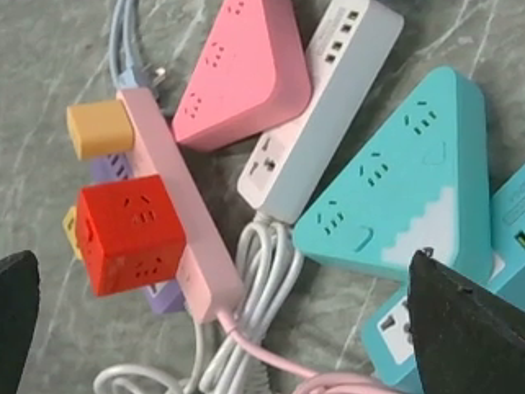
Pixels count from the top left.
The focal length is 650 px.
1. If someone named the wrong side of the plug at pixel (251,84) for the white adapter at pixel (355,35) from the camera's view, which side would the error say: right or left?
left
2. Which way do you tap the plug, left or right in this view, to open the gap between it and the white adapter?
left
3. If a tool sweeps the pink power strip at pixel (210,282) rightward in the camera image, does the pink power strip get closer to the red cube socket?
no
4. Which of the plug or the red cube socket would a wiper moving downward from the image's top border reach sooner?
the plug
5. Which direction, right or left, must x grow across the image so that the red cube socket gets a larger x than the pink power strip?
left
